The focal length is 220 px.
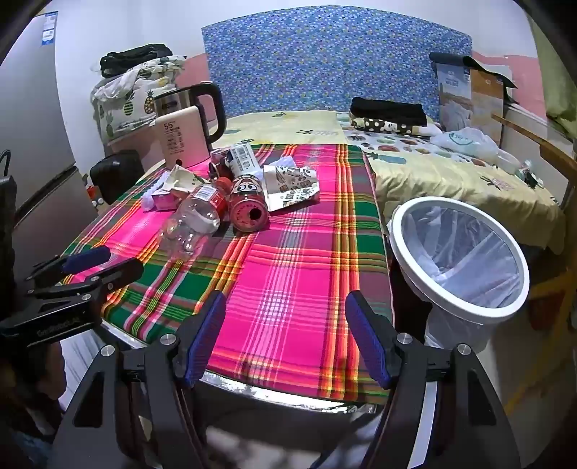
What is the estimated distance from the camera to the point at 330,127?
1068mm

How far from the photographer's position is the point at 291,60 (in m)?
1.11

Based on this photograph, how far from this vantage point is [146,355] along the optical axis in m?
0.06

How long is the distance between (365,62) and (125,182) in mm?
1570

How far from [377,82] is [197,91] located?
1.23 metres

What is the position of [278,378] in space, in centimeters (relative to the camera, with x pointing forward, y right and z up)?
(14.5, -0.3, -10.5)

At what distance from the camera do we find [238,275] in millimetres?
233

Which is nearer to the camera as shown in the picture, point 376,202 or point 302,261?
point 302,261

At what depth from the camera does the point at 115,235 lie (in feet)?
1.06

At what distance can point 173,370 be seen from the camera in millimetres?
60

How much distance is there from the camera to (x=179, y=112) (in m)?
0.44

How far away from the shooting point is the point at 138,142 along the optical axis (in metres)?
0.98

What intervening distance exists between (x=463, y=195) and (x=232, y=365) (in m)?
0.74

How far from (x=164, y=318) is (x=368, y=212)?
0.954 ft

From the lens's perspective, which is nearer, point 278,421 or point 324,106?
point 278,421

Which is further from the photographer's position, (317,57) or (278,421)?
(317,57)

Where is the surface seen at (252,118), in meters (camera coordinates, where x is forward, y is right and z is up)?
(1.291, -0.197, 0.792)

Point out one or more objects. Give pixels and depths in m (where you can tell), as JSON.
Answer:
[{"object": "pink plaid cloth", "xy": [299, 260], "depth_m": 0.246}, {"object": "white bin", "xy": [458, 260], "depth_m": 0.330}, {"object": "barcode", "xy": [242, 159], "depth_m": 0.359}, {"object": "clear plastic bottle", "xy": [197, 220]}, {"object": "red can", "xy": [249, 209], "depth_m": 0.273}, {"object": "kettle", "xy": [195, 101], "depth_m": 0.467}]
